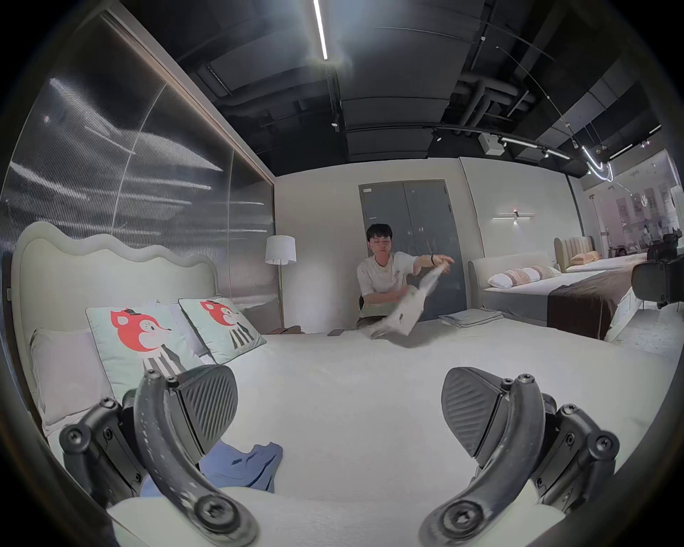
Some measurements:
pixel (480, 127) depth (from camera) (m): 2.6
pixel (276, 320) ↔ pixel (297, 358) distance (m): 1.9
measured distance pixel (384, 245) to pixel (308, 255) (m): 1.6
